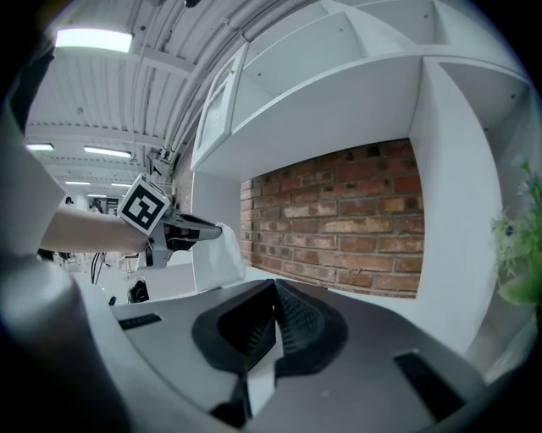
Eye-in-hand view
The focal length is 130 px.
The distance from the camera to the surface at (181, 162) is 2342 mm.
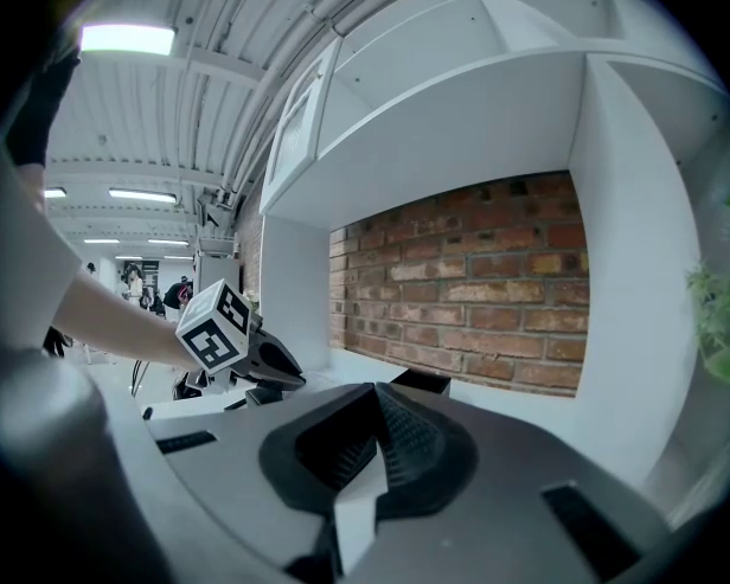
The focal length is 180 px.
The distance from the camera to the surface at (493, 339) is 333 mm.
